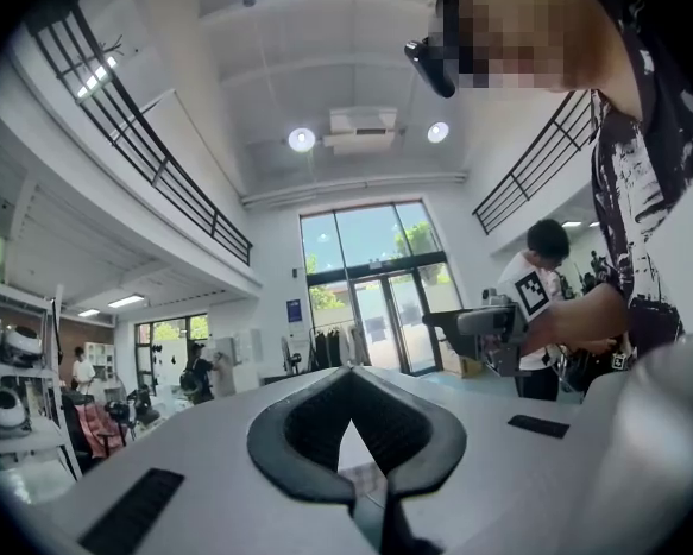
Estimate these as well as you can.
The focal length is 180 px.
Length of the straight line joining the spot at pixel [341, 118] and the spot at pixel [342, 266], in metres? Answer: They're about 3.47 m apart.
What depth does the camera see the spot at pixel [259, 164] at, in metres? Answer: Roughly 4.34 m.
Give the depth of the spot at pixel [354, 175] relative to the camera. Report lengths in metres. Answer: Its depth is about 4.70 m.
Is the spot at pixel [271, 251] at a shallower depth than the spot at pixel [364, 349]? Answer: no
